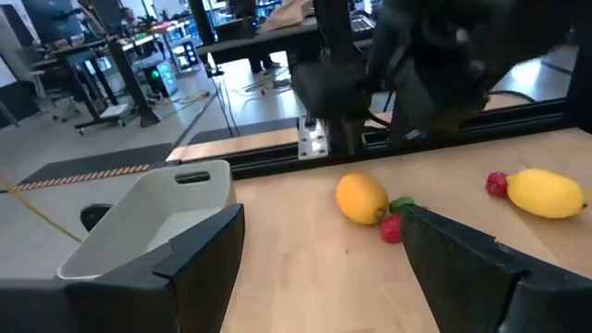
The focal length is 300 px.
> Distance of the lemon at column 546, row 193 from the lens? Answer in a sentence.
The depth is 31.2 cm.
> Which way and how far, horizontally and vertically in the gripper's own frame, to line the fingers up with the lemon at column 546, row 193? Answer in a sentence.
Aligning the claw with the lemon at column 546, row 193 in gripper coordinates takes 25.0 cm to the right and 7.5 cm down.
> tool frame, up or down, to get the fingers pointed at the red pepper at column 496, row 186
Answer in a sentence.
In the end effector's frame, pointing straight at the red pepper at column 496, row 186 requires the gripper to move down.
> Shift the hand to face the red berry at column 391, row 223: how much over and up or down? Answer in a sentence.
Move 9.6 cm to the right and 11.9 cm down to align with the red berry at column 391, row 223.
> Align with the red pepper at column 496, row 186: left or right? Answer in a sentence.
I'm going with right.
